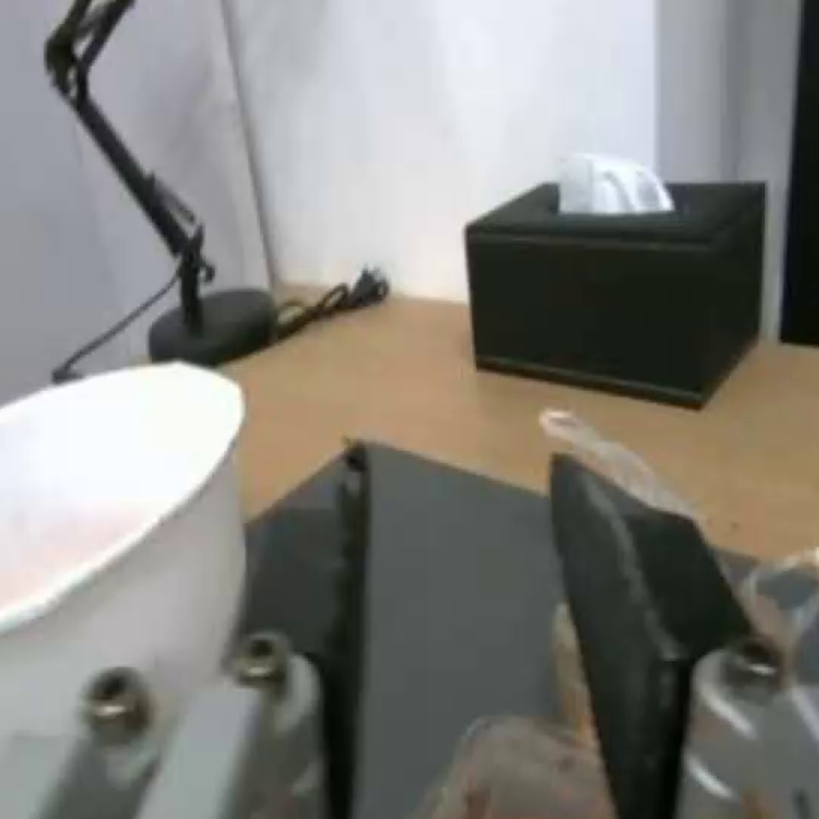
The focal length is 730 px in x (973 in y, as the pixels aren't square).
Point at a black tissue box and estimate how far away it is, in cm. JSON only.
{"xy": [637, 305], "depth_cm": 52.7}
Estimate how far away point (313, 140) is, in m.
0.872
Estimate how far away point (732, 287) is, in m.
0.527
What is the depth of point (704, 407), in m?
0.522
